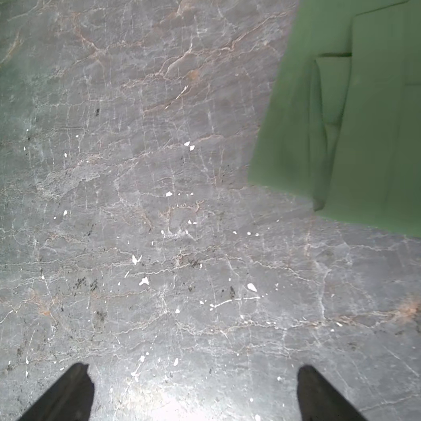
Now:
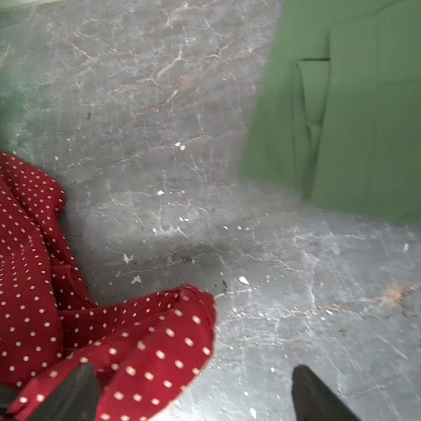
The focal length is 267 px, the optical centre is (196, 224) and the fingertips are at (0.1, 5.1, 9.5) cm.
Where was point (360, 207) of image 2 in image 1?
[377, 219]
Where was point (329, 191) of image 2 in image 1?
[344, 201]
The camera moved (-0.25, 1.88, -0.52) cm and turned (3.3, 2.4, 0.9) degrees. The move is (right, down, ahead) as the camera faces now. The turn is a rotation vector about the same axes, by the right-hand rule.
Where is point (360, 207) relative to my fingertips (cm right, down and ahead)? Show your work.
Match in image 1: (377, 219)
Lens distortion: small
Without the rotation = (377, 219) rotated by (-3.3, -2.4, -0.9) degrees = (361, 232)
Parallax in y = 232 - 207 = 25 px
Pixels from centre = 232 - 224 = 8 px
Depth = (focal length * move down - pixels from centre * move ahead) / parallax = (267 * 1.88 - 8 * (-0.52)) / 25 = (501.96 - (-4.16)) / 25 = 506.12 / 25 = 20.2 cm
Right of the camera = (x - centre x) * depth / focal length = (360 - 196) * 20.2 / 267 = 12.4 cm
Down from the camera = (y - centre y) * depth / focal length = (207 - 224) * 20.2 / 267 = -1.3 cm
From the fingertips = (right, down, depth) - fingertips = (12.4, -1.3, 20.2) - (0.1, 5.1, 9.5) = (12.3, -6.4, 10.7) cm
Between the fingers? no
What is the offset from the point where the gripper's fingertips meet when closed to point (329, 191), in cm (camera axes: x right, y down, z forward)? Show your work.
Match in image 1: (344, 201)
Lens distortion: small
Without the rotation = (344, 201) rotated by (-3.3, -2.4, -0.9) degrees = (329, 215)
Parallax in y = 215 - 191 = 24 px
Pixels from centre = 215 - 224 = -9 px
Depth = (focal length * move down - pixels from centre * move ahead) / parallax = (267 * 1.88 - (-9) * (-0.52)) / 24 = (501.96 - 4.68) / 24 = 497.28 / 24 = 20.7 cm
Right of the camera: about 10.4 cm
Down from the camera: about -2.4 cm
From the fingertips = (right, down, depth) - fingertips = (10.4, -2.4, 20.7) - (0.1, 5.1, 9.5) = (10.3, -7.5, 11.2) cm
Between the fingers? no
